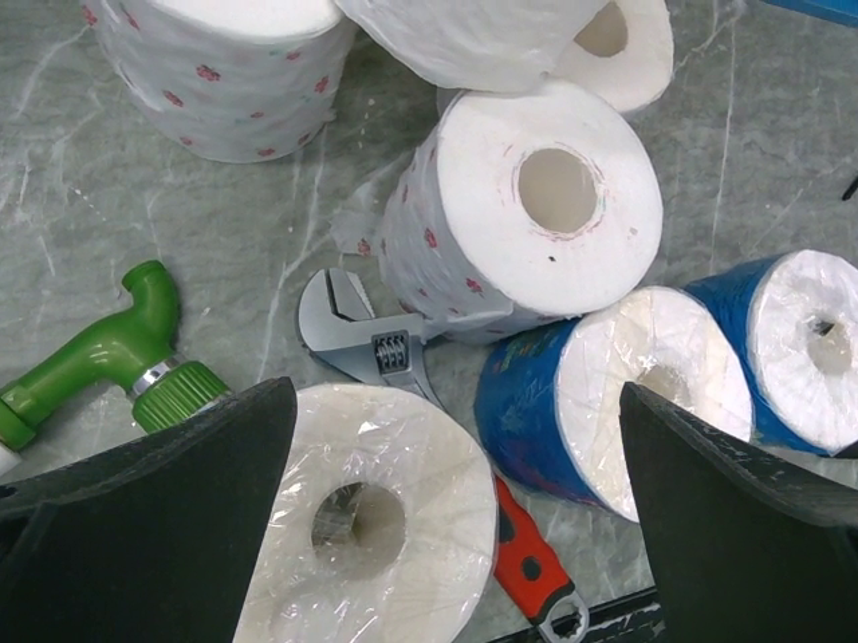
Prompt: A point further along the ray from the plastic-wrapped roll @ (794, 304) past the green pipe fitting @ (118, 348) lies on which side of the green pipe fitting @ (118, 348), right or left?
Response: Left.

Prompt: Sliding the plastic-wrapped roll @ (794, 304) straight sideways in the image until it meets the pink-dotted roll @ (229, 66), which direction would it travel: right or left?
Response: Left.

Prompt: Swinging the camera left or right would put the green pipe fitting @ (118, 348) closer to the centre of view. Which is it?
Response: Left.

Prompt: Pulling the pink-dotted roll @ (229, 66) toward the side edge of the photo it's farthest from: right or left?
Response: Right.

